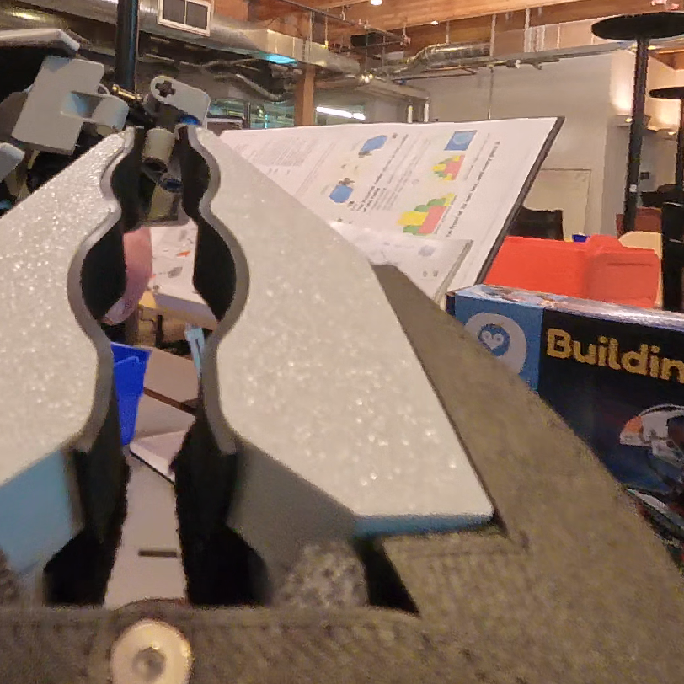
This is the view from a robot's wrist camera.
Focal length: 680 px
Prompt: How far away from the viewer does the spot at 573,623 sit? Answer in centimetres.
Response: Relative to the camera, the spot at 573,623 sits at a depth of 6.9 centimetres.

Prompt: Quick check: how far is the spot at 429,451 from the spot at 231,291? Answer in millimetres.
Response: The spot at 429,451 and the spot at 231,291 sit about 35 millimetres from each other.

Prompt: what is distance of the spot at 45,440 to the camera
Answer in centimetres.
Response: The spot at 45,440 has a depth from the camera of 6.7 centimetres.

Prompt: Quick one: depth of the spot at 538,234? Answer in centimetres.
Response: The distance between the lens and the spot at 538,234 is 549.3 centimetres.

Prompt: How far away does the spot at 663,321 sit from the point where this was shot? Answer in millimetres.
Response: The range from the camera to the spot at 663,321 is 486 millimetres.

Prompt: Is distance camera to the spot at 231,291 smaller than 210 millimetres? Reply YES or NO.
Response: YES

